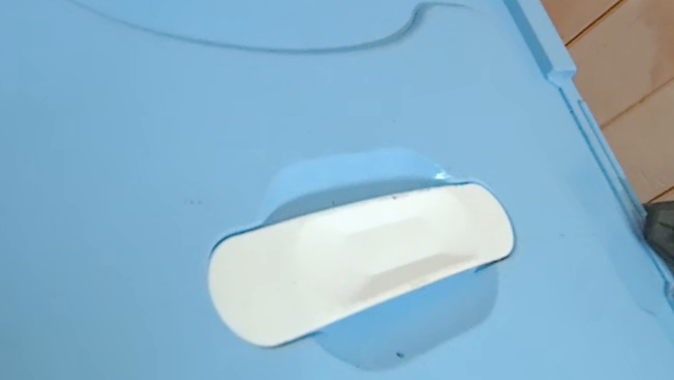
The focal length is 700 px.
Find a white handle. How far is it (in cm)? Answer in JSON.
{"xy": [310, 269], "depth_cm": 16.0}
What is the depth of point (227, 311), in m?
0.143
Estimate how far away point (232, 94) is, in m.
0.171
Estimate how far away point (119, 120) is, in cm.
14.8
